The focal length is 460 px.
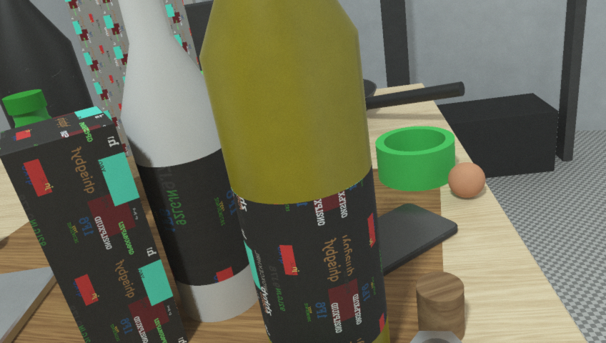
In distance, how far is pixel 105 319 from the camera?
1.113 ft

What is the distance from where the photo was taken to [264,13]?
0.707 ft

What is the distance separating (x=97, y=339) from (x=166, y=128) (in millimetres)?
165

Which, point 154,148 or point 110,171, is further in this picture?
point 154,148

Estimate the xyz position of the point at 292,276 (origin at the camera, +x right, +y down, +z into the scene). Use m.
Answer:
(-0.006, 0.061, 0.267)

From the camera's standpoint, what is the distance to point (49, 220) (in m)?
0.300

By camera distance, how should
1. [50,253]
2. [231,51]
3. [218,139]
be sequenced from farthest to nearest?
[218,139] → [50,253] → [231,51]

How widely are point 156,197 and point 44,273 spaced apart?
234 mm

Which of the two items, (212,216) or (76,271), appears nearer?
(76,271)

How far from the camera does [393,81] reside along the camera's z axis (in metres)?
2.580

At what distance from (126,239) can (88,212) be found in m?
0.034

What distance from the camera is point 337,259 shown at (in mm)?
263

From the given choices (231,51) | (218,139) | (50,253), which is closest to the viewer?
(231,51)

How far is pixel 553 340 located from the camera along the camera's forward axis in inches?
12.95

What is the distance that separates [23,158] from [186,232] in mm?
127

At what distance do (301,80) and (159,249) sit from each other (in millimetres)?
373

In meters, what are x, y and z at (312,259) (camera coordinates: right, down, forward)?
(0.005, 0.049, 0.260)

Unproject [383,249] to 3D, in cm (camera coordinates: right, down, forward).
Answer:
(7.8, 7.6, 44.6)

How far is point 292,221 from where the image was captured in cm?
25.1

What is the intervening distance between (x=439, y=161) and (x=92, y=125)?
0.387m

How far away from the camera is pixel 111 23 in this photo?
76.6 cm

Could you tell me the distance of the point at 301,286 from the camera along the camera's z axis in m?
0.269

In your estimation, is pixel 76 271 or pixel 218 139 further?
pixel 218 139
